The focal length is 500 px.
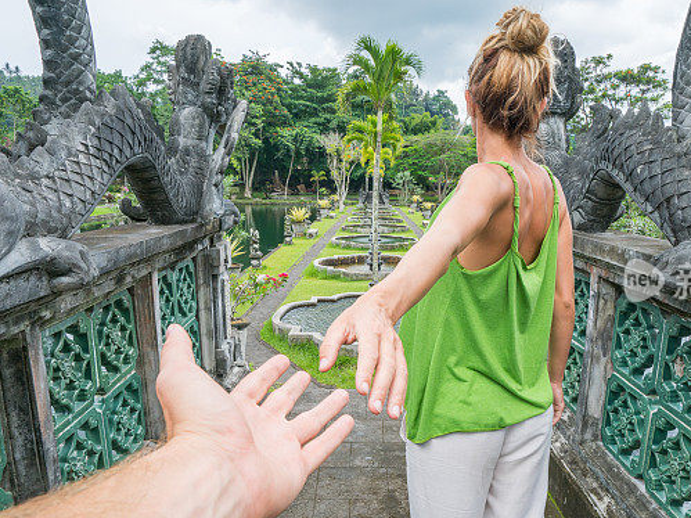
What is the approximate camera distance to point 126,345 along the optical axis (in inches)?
116

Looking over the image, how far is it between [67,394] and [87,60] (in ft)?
7.43

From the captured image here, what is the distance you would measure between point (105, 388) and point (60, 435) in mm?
455

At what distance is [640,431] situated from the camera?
244 cm

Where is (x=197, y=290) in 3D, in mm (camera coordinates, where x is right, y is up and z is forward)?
(-1225, -267, 4264)

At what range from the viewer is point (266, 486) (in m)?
0.96

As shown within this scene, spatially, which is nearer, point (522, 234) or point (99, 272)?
point (522, 234)

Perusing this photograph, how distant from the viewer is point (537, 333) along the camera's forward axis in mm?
1641

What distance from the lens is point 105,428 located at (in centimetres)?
270

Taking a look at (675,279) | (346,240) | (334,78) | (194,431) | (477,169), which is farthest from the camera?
(334,78)

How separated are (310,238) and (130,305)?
16.7m

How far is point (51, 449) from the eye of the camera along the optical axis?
2.12m

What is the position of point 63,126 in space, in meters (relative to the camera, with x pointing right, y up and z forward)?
(-1.36, 0.64, 2.55)

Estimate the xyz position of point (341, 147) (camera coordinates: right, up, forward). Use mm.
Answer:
(-166, 6845, 31317)

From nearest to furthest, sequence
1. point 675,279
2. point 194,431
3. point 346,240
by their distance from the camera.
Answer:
point 194,431
point 675,279
point 346,240

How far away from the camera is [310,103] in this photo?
41.5 m

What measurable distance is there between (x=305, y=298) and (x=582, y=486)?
7.97 metres

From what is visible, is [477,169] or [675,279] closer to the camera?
[477,169]

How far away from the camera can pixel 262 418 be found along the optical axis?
1.14 meters

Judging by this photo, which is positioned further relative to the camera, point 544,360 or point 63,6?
point 63,6

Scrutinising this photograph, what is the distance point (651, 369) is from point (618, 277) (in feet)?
1.65

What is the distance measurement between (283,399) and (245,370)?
390 cm

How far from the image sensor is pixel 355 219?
26.2 metres
